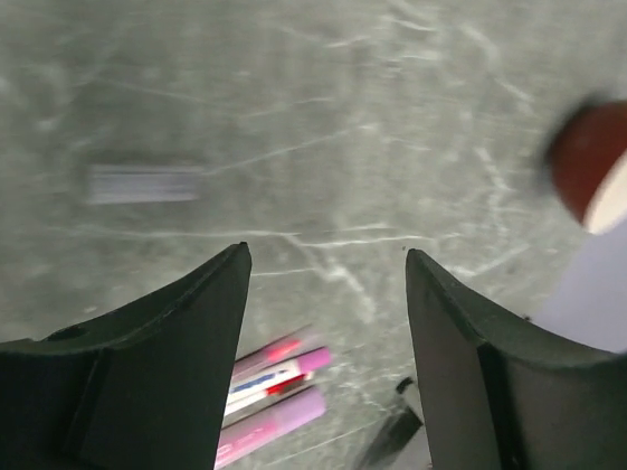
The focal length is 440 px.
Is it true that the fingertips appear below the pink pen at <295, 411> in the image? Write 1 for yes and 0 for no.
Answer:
0.
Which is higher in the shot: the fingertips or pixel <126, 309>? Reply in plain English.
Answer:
The fingertips are higher in the shot.
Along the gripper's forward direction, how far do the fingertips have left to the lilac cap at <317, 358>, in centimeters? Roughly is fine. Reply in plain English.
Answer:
The gripper's remaining advance to be level with the lilac cap at <317, 358> is 4 centimetres.
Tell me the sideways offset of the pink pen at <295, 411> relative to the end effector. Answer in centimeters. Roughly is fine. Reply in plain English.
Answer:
The arm's lateral step to align the jaws with the pink pen at <295, 411> is 3 centimetres to the left.
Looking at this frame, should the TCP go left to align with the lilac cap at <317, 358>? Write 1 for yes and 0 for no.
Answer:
1
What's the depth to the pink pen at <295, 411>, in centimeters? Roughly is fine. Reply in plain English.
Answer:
Relative to the camera, the pink pen at <295, 411> sits at a depth of 36 centimetres.
